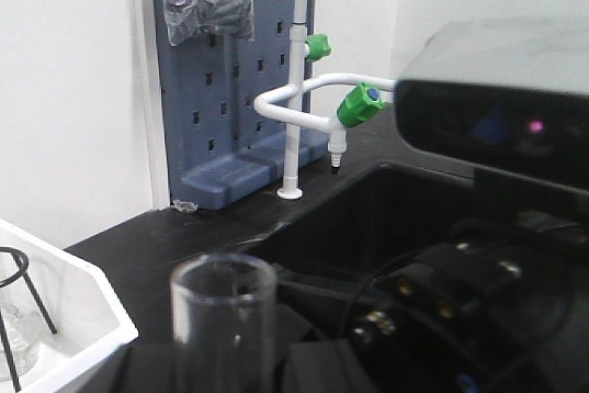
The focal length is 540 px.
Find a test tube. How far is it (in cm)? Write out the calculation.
Location: (225, 373)
Edge pixels: (174, 390), (272, 390)
Size in pixels = 272 − 174 = 98 px
True size ≈ 1.8 cm
Distance from the camera = focal length × true size ÷ size in pixels = 540 × 1.8 ÷ 98 = 9.9 cm
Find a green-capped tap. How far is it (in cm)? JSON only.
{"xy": [359, 105], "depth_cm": 65.4}
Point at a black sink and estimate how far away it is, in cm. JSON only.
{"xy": [382, 220], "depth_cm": 110.9}
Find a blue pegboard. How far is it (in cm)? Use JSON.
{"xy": [230, 100], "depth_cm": 93.7}
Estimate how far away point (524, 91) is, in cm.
13.2
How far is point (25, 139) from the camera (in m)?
0.695
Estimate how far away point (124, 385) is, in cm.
10.0
